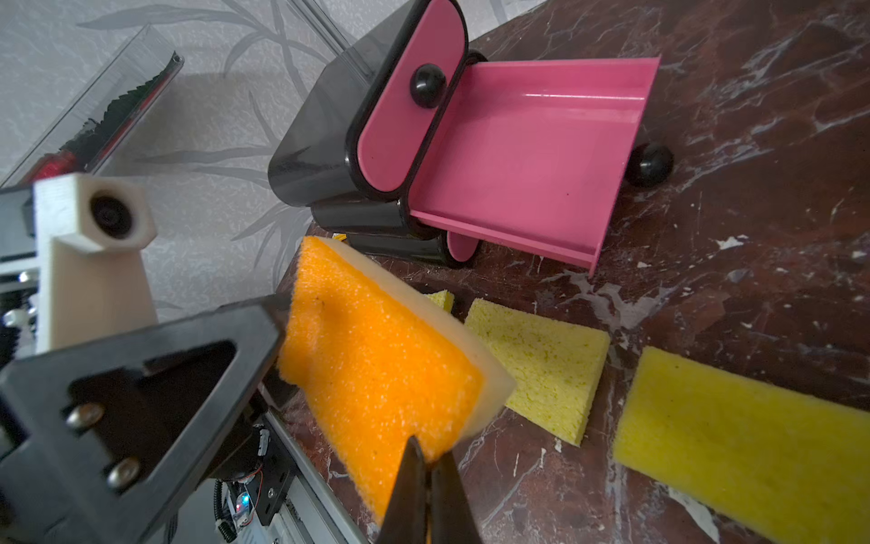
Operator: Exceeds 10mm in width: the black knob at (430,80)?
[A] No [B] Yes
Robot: B
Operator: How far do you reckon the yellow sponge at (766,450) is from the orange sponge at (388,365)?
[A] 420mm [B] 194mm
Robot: B
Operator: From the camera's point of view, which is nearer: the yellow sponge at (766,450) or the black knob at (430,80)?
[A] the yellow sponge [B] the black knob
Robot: A
